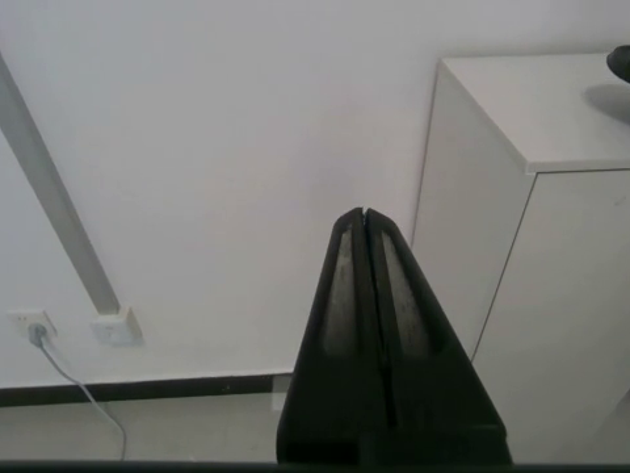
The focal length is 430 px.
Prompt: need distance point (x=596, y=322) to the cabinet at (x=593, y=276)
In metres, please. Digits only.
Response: 0.075

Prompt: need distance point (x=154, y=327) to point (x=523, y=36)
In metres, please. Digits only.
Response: 0.711

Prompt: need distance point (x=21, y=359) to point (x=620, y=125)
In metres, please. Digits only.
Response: 0.981

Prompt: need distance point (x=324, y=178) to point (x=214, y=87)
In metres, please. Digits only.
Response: 0.179

